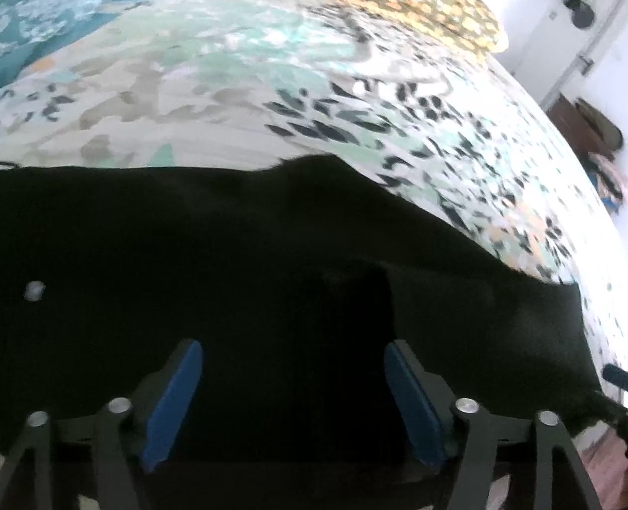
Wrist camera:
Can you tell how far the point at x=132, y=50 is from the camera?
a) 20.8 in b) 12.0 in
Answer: b
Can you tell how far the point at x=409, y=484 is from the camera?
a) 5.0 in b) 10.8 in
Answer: a
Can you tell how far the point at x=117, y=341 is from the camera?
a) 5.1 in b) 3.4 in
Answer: a
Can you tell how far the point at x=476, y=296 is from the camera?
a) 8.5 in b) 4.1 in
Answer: a
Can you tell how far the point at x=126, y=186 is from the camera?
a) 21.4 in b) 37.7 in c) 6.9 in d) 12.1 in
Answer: c
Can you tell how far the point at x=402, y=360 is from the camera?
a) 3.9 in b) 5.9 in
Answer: a
